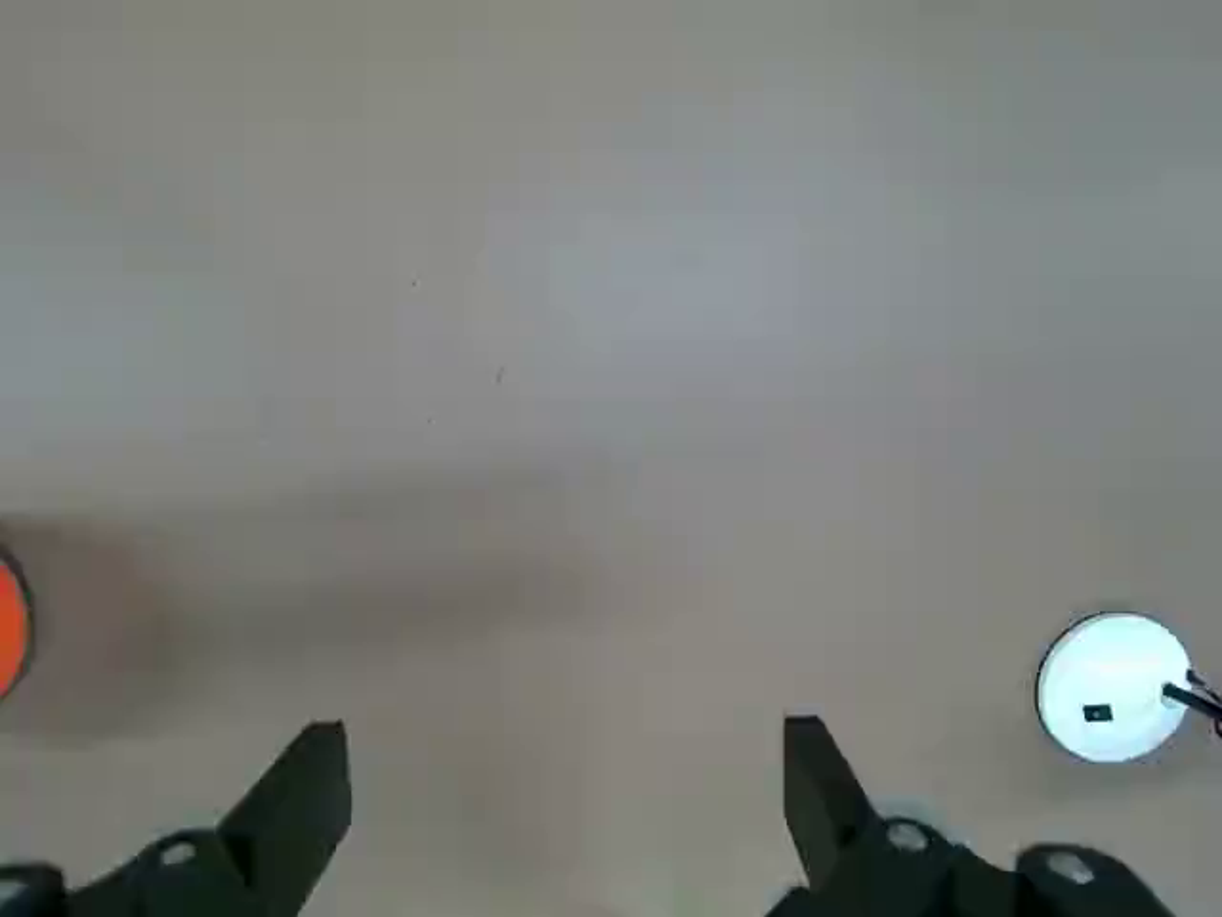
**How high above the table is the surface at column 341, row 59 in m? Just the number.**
0.000

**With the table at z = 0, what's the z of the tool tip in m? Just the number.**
0.462

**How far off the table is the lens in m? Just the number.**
0.609

